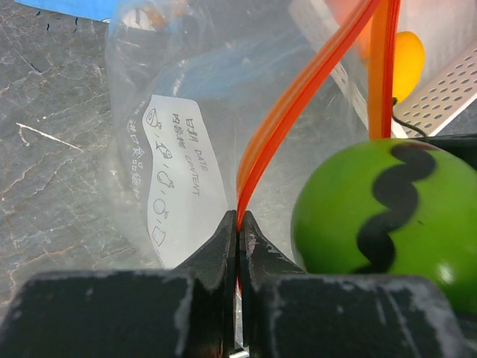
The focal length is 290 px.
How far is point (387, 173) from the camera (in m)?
0.100
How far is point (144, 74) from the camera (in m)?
0.315
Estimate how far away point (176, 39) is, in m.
0.313
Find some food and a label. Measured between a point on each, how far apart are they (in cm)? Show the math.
Food: pixel (388, 206), depth ≈ 9.3 cm
Label: pixel (186, 201), depth ≈ 36.0 cm
Gap in the image plane ≈ 11.8 cm
Depth gap = 36.0 - 9.3 = 26.7 cm
Total distance = sqrt(gap in the image plane^2 + depth gap^2) = sqrt(11.8^2 + 26.7^2) = 29.2 cm
